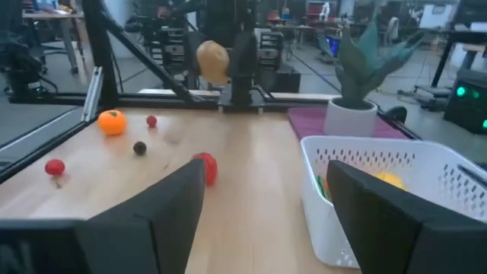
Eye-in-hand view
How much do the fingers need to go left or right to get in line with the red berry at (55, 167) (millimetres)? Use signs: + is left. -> 308
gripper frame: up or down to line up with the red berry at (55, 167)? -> down
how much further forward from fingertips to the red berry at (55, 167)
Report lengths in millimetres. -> 247
